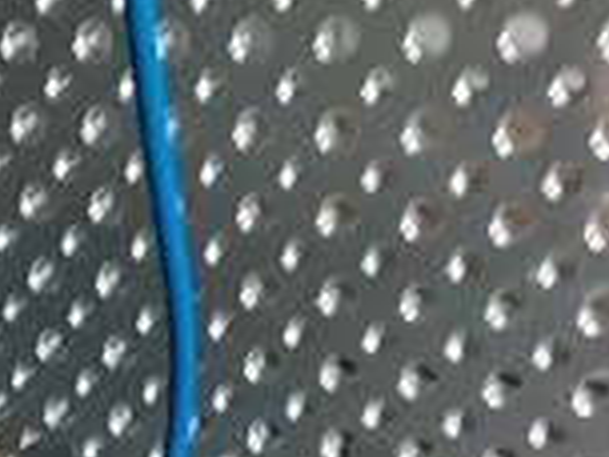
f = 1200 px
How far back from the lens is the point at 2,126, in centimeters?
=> 30.6 cm
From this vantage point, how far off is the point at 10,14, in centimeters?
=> 29.7 cm
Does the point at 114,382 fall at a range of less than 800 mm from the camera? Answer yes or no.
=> Yes
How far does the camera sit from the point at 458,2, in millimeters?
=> 268 mm
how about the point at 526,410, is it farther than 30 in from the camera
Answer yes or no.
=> No
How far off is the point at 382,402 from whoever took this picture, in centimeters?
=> 30.0 cm
